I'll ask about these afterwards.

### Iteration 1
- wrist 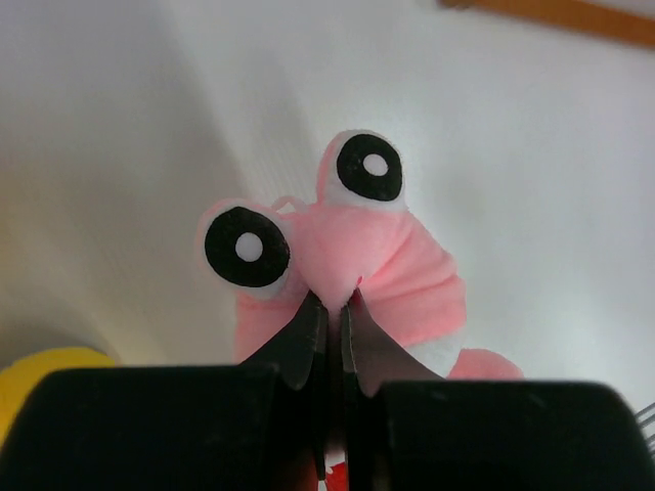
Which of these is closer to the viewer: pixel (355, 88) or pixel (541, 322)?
pixel (355, 88)
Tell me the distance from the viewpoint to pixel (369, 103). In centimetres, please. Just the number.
27.9
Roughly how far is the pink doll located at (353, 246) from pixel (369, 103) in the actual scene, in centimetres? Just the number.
17.3

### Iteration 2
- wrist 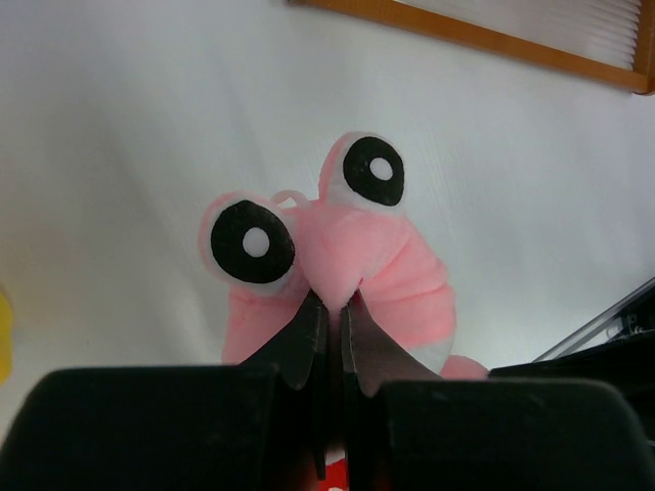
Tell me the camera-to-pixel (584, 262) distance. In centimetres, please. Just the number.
53.2
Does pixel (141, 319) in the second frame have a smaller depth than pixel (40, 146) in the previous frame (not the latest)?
no
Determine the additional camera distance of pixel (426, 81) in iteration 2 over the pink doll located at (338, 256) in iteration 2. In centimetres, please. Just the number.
27.4
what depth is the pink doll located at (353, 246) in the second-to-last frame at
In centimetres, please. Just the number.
13.9
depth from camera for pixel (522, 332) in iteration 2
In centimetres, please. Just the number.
50.1
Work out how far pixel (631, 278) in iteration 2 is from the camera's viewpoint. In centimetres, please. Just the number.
57.6
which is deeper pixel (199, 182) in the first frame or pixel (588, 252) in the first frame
pixel (588, 252) in the first frame
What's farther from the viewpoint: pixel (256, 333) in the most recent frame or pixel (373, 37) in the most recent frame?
pixel (373, 37) in the most recent frame
